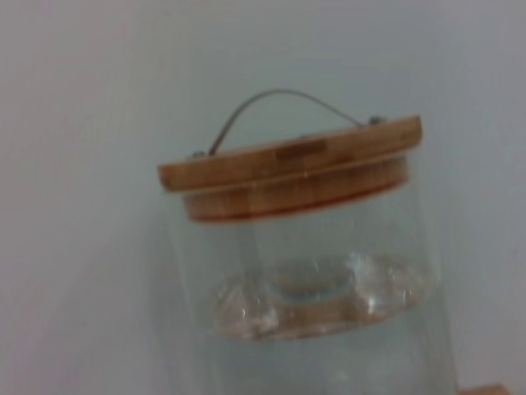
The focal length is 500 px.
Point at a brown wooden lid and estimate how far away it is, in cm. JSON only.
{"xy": [316, 152], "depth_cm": 22.1}
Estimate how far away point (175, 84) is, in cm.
38.8
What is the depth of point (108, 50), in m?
0.378
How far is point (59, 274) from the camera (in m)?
0.380
